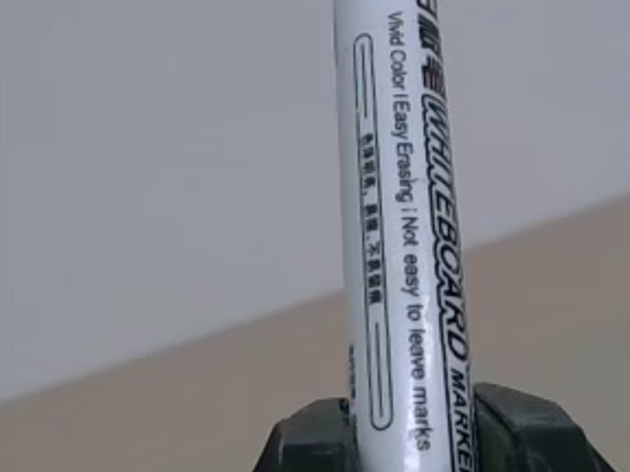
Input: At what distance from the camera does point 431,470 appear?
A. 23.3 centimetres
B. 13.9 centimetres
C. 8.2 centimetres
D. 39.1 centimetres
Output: C.
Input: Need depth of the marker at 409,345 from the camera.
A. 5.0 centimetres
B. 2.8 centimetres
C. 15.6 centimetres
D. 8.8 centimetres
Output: D.
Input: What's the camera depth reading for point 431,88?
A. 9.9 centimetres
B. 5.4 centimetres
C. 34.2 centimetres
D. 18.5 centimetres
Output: A.
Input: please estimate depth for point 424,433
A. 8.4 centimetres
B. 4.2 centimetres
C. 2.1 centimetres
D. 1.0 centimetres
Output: A.
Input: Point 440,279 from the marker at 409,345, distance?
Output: 0.8 centimetres
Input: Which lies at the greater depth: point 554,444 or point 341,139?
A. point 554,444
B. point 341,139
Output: B.
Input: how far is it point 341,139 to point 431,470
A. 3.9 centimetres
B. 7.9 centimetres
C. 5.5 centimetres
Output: A.
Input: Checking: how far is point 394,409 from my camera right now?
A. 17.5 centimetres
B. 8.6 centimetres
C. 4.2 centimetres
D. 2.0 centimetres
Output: B.
